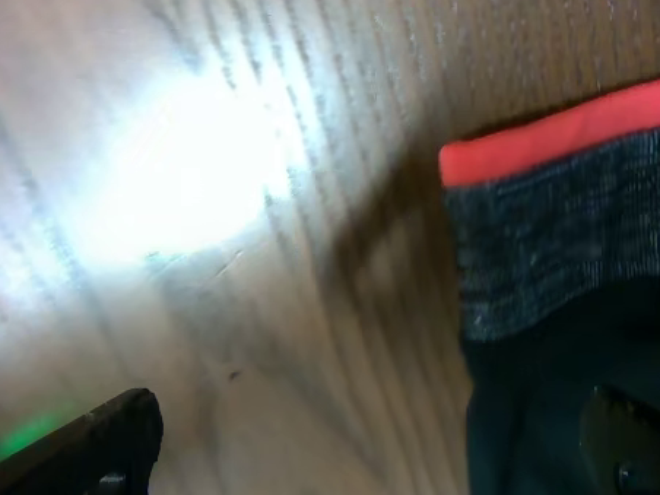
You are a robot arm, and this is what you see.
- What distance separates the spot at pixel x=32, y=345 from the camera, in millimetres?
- 180 mm
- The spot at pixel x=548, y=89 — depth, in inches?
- 4.1 in
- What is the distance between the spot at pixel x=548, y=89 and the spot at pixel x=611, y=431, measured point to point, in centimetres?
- 7.3 cm
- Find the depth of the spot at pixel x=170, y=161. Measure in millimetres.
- 135 mm
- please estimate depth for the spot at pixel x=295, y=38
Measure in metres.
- 0.113 m
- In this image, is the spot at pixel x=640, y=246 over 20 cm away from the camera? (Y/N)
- N
